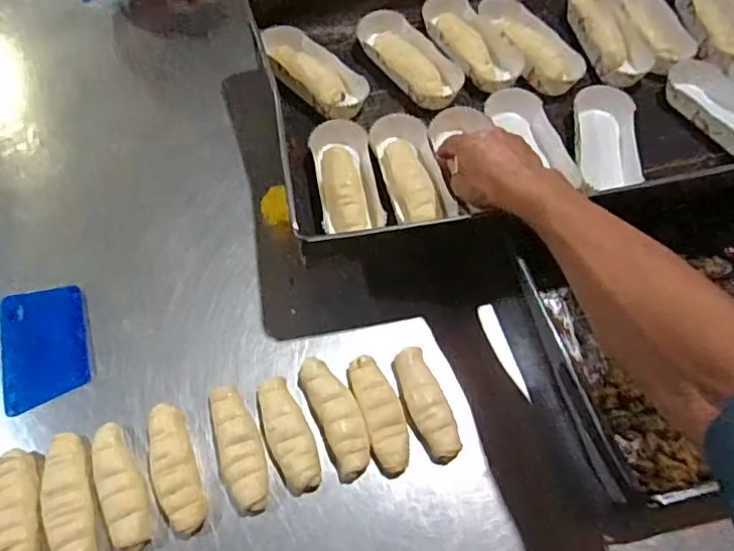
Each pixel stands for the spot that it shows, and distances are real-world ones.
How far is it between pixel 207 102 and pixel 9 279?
333mm

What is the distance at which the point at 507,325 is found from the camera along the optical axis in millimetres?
643

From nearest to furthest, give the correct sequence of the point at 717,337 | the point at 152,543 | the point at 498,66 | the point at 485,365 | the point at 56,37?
the point at 717,337
the point at 152,543
the point at 485,365
the point at 498,66
the point at 56,37

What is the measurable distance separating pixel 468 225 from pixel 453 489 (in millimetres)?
279

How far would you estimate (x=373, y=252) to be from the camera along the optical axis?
2.157ft

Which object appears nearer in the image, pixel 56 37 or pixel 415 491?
pixel 415 491

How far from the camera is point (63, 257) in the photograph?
65.2 centimetres

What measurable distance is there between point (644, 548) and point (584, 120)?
1.502 ft

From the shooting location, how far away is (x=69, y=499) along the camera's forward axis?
0.519 meters

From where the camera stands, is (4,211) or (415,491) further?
(4,211)

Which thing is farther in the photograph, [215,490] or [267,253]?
[267,253]

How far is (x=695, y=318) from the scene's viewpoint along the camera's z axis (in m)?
0.363

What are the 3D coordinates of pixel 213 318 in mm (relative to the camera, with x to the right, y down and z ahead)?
(-171, 48, 634)

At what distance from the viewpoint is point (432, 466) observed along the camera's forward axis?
0.565 m

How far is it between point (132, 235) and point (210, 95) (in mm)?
227

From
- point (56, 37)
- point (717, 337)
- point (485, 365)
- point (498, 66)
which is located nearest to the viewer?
point (717, 337)

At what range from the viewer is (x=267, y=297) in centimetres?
64.3

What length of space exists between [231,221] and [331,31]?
0.928ft

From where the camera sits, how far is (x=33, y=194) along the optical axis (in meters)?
0.696

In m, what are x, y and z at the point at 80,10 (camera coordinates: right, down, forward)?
(-0.430, -0.397, 0.835)

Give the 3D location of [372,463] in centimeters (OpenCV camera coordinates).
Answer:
(0.5, 18.3, 56.3)

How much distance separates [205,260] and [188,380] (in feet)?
0.487

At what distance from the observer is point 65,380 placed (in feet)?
1.941
